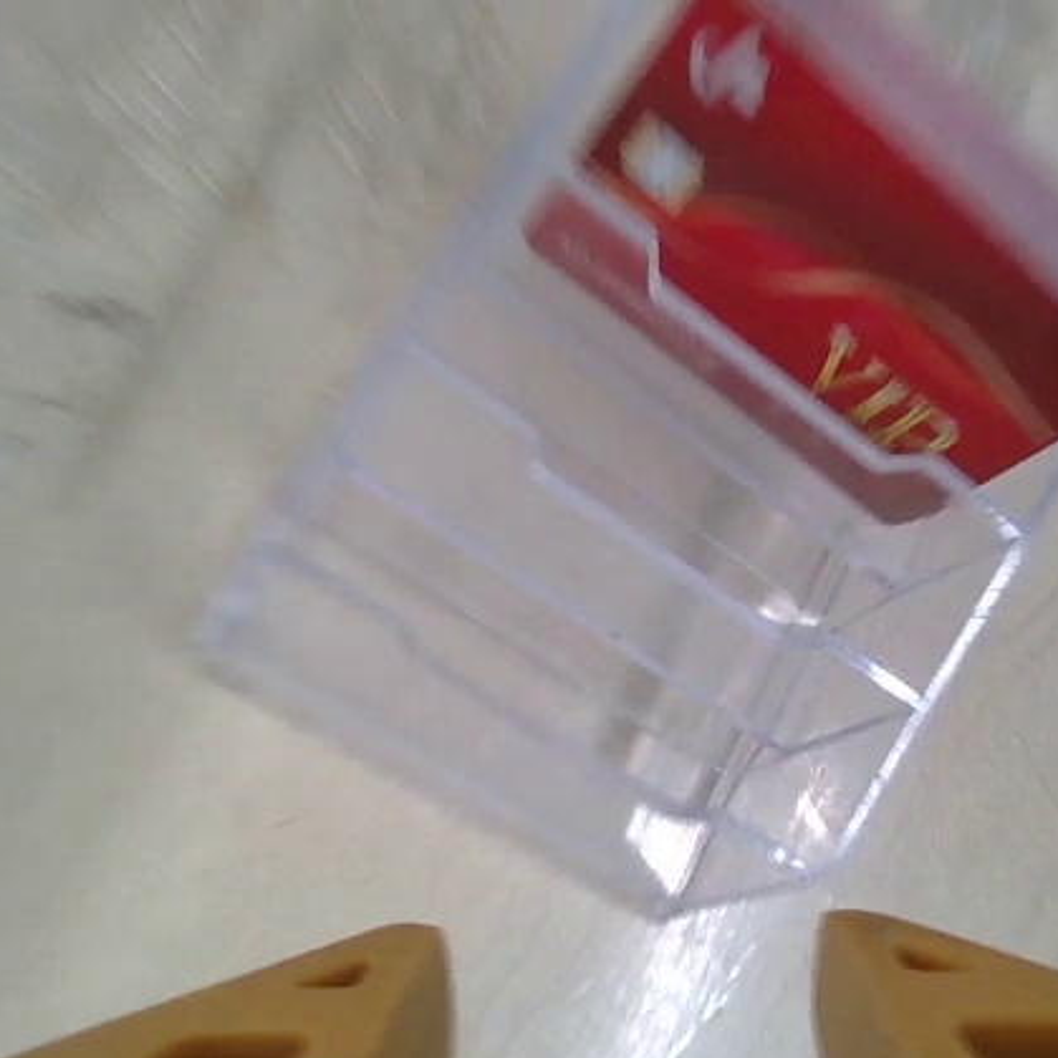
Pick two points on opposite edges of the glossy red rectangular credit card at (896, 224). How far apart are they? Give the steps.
Physical size ≈ 6.4 cm
Endpoints: (750, 413), (986, 111)
Size in pixels = √((986 - 750)² + (413 - 111)²) = 383 px
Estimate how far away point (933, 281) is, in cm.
14.5
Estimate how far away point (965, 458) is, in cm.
16.8
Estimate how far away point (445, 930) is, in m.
0.182
